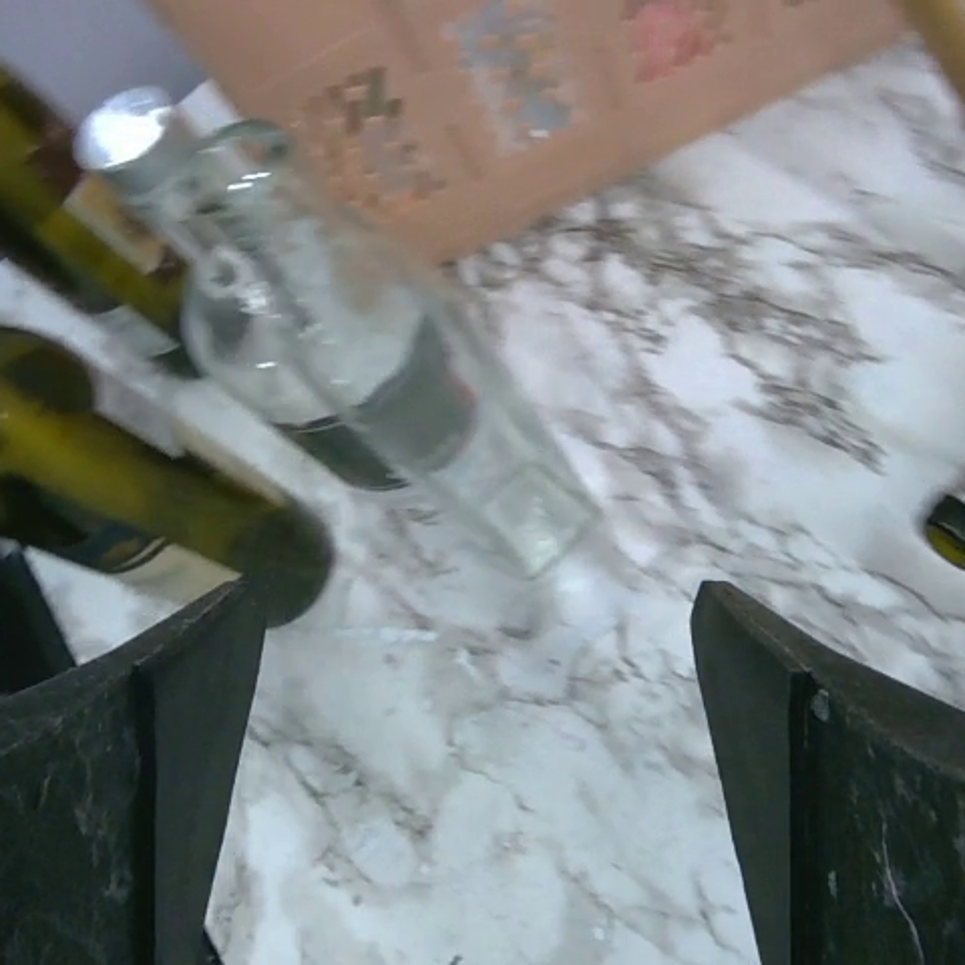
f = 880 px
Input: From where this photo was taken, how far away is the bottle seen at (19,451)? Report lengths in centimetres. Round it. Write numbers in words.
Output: twenty-nine centimetres
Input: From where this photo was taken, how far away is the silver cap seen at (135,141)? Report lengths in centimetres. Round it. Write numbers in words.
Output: twenty-six centimetres
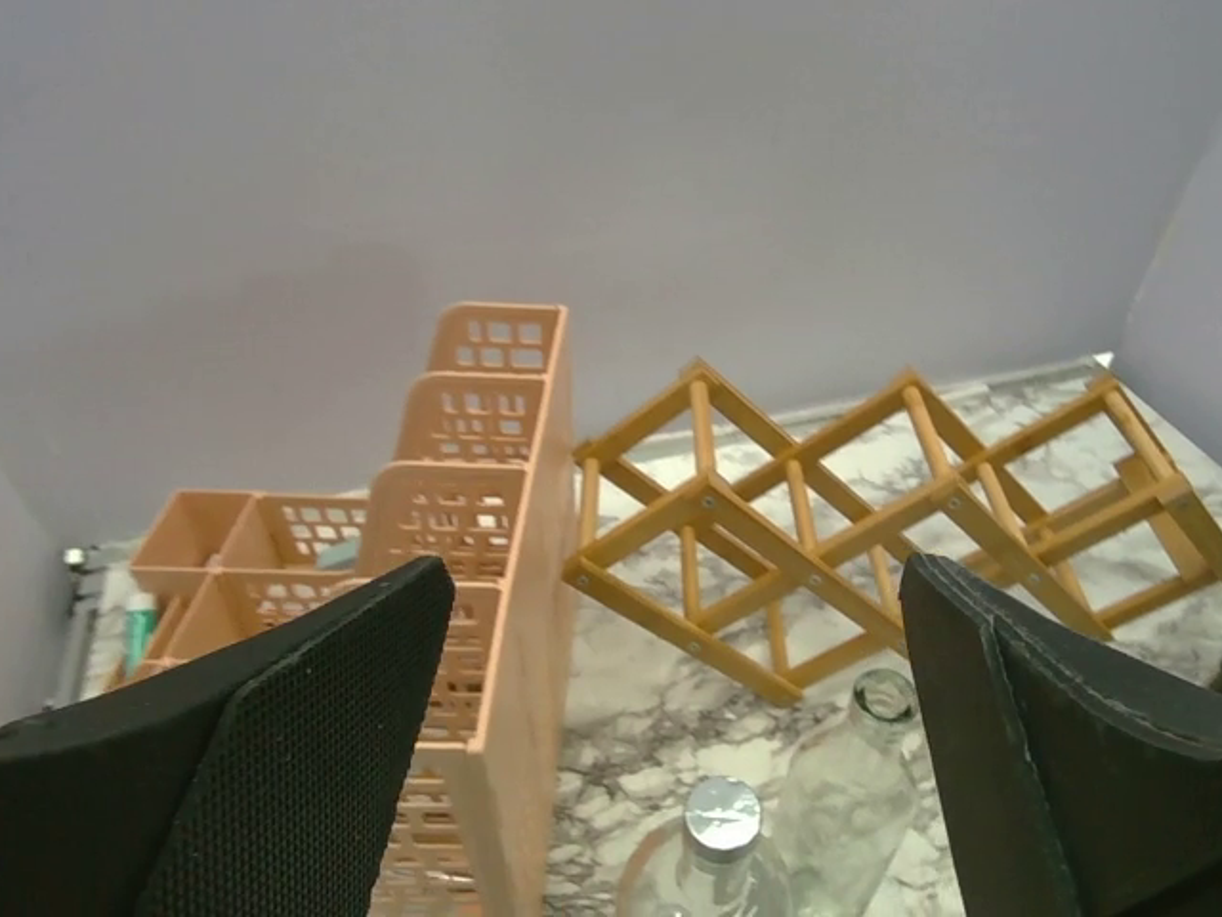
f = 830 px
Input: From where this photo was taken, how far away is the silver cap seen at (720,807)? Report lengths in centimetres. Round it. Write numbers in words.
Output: thirty-five centimetres
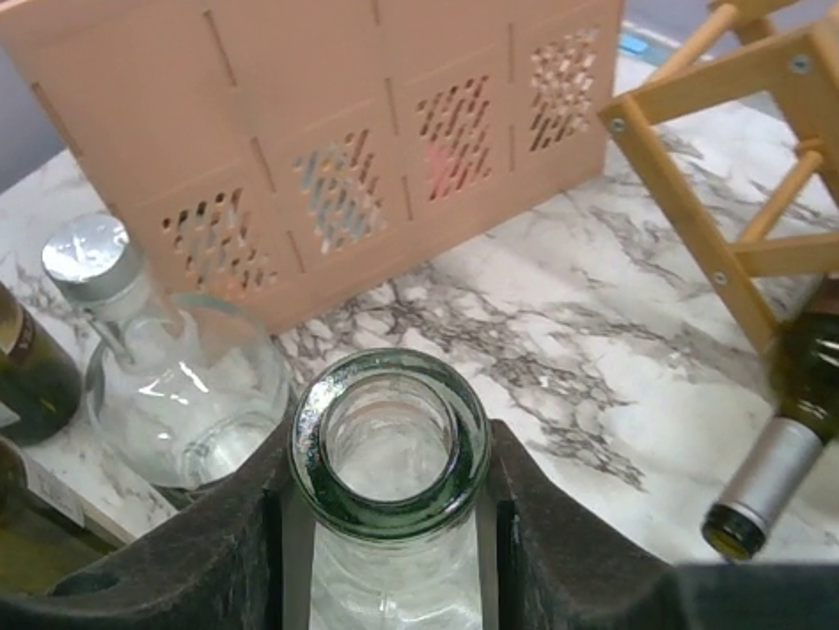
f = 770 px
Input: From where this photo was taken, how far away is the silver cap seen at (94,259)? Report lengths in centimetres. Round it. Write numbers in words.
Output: twenty-eight centimetres
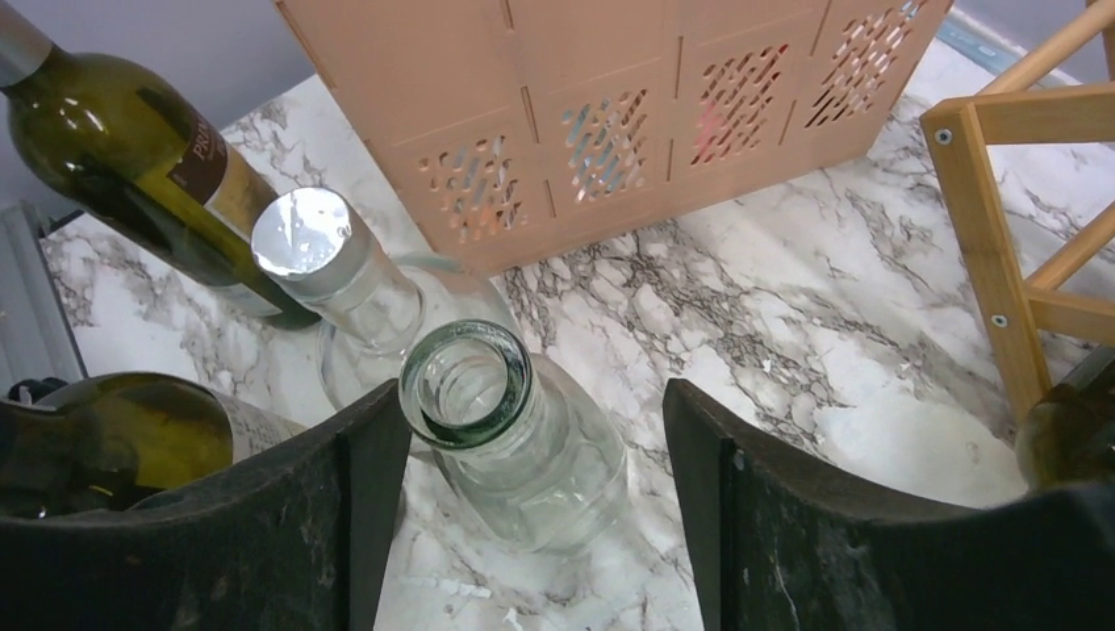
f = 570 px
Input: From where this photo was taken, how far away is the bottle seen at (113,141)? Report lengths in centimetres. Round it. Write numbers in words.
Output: twenty-six centimetres
